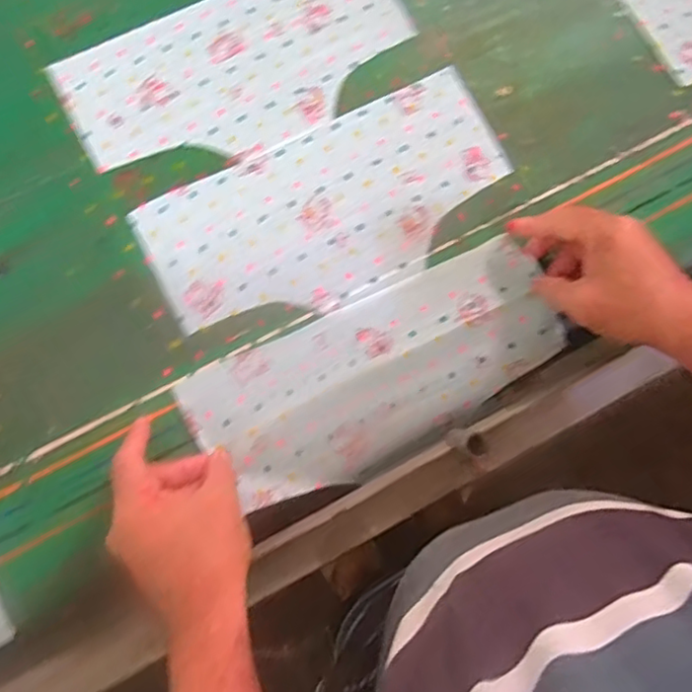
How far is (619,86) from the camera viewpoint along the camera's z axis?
596 mm

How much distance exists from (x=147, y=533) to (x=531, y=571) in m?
0.242

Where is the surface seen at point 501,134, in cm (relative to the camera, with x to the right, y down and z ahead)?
(14.4, -19.6, 57.2)

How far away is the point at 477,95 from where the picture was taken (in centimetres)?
58.2

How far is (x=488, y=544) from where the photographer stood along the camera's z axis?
42.0cm

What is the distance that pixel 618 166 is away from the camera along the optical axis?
0.577 m

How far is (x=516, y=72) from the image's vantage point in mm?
591

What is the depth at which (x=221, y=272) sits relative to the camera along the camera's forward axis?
53.7cm

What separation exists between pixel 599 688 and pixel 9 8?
68.3 centimetres

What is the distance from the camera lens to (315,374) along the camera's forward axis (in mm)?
532

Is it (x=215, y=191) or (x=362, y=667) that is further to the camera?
(x=215, y=191)

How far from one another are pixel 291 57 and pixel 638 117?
0.335m

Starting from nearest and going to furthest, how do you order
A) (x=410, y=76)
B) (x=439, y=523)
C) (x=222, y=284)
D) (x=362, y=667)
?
(x=362, y=667), (x=222, y=284), (x=410, y=76), (x=439, y=523)

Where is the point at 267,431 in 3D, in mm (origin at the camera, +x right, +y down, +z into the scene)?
(-66, 71, 523)

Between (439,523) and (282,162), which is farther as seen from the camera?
(439,523)

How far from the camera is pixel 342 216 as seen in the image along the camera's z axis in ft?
1.815

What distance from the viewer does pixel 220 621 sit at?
40.4 cm

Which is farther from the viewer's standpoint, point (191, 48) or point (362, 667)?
point (191, 48)

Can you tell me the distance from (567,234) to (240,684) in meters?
0.394

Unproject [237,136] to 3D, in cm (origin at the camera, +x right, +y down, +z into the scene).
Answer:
(-9.9, -19.2, 55.3)

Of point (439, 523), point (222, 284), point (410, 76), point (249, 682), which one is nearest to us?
point (249, 682)

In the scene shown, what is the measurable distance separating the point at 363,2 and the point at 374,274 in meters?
0.274

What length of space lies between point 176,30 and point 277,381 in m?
0.349
